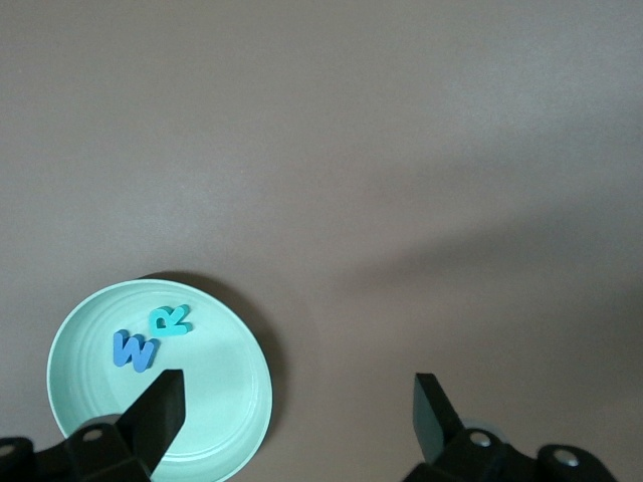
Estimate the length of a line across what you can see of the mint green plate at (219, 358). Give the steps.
Actual span ≈ 19.8 cm
Edges: (60, 327), (265, 430)
Apparent span = √((265 − 60)² + (430 − 327)²) = 229 px
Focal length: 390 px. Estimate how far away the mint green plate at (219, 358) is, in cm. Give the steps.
Depth = focal length × actual span ÷ apparent span = 390 × 19.8 ÷ 229 = 33.7 cm
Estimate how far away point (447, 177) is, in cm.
32.1
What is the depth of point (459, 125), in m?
0.32
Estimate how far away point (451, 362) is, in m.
0.34
